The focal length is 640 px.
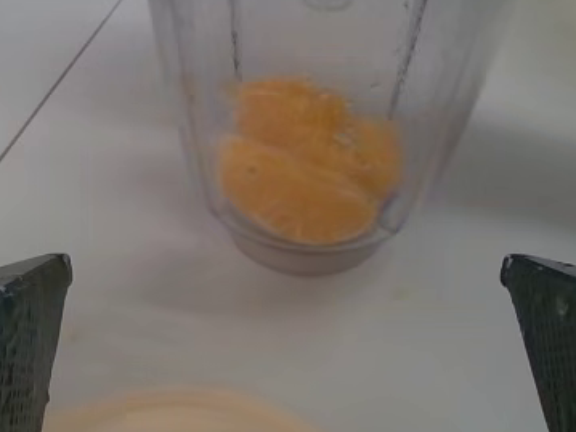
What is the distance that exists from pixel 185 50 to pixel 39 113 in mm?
179

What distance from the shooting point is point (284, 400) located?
8.54 inches

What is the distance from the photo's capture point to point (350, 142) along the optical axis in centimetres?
20.3

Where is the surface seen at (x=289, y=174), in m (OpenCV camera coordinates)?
(0.000, -0.014, 0.213)

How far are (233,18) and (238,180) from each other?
63mm

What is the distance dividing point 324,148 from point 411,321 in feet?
0.264

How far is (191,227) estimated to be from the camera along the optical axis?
0.913 ft

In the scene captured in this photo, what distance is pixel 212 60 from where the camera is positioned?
0.189m

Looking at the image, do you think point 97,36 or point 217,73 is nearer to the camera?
point 217,73

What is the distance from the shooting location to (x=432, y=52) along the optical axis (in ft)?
0.608

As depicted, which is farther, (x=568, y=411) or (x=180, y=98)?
(x=180, y=98)

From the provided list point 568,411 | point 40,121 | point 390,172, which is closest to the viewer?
point 568,411

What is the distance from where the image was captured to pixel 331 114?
0.194 m

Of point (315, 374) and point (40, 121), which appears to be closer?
point (315, 374)

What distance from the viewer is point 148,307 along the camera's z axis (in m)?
0.244

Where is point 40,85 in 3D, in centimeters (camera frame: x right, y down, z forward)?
(-14.1, -7.5, 35.4)

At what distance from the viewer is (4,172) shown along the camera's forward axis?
29.9 cm

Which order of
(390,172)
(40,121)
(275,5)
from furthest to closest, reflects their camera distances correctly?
1. (40,121)
2. (390,172)
3. (275,5)

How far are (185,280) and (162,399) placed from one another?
7.2cm

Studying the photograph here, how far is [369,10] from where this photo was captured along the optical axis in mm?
165

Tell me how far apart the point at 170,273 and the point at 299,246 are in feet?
0.187

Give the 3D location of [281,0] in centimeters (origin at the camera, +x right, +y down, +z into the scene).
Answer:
(-0.2, -5.6, 16.5)

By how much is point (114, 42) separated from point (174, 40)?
0.220m
